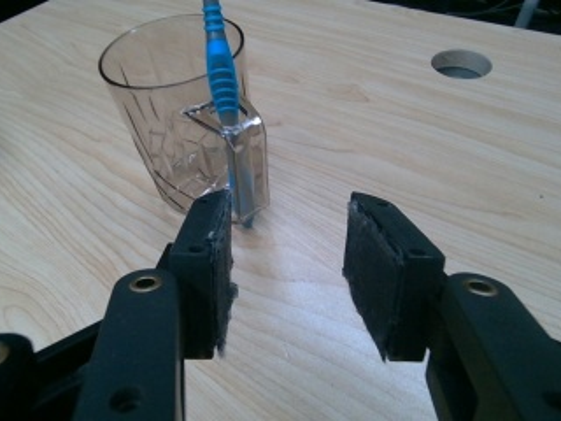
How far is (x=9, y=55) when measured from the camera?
1.403ft

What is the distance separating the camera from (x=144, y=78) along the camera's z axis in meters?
0.233

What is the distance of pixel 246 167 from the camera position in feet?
0.626

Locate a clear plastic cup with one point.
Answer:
(169, 113)

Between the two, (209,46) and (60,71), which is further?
(60,71)

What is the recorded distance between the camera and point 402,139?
0.950ft

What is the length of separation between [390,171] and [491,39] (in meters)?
0.211

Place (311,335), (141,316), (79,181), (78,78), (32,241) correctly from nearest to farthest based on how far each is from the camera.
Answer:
(141,316)
(311,335)
(32,241)
(79,181)
(78,78)

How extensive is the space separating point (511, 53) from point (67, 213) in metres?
0.399

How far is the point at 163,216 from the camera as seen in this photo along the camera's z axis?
255 millimetres

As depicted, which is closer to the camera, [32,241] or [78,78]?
[32,241]

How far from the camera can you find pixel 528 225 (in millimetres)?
233

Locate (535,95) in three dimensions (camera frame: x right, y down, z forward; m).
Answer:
(0.203, -0.091, 0.313)

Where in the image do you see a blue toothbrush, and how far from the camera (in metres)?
[221, 74], 0.168 metres

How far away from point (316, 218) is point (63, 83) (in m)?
0.309

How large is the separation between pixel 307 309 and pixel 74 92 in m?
0.318

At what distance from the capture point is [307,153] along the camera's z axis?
28.6cm

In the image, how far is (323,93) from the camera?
334 millimetres

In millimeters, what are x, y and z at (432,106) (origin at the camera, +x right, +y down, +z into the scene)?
(122, -84, 313)
